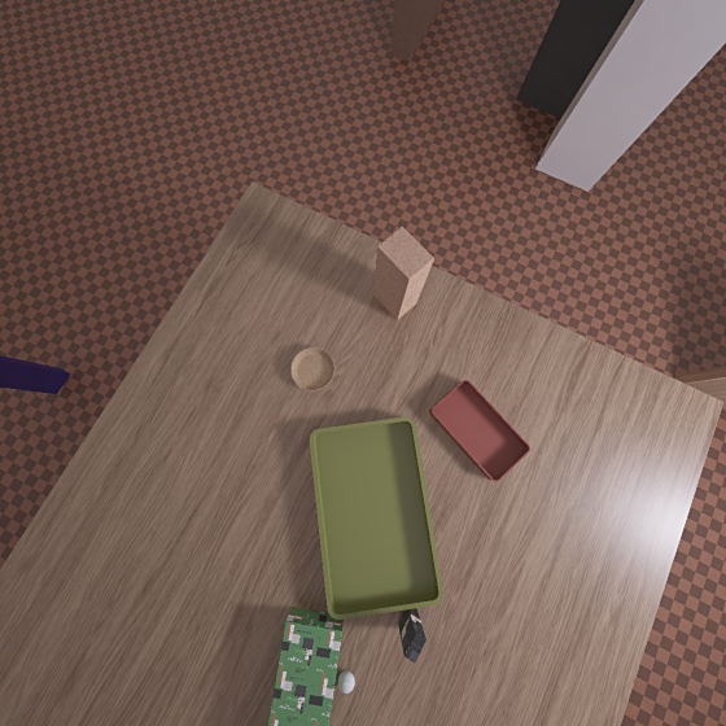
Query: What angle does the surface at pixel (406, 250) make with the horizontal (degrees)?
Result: Approximately 0 degrees.
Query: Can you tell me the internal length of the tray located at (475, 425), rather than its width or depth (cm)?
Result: Approximately 17.7 cm.
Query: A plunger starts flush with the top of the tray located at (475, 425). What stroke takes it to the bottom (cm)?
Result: Approximately 2.8 cm.
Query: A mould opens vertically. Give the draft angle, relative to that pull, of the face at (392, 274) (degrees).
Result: Approximately 0 degrees.
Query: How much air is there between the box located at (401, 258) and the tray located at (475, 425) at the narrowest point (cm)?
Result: Approximately 18.4 cm.
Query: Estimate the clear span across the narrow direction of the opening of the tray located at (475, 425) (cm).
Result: Approximately 9.4 cm.
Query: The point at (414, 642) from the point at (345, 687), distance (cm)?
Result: Approximately 17.0 cm.
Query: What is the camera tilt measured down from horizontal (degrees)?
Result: Approximately 79 degrees.
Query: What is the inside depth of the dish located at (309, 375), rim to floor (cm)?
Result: Approximately 1.4 cm.
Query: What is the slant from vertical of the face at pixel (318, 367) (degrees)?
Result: Approximately 90 degrees.
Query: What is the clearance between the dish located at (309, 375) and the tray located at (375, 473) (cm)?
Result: Approximately 7.7 cm.
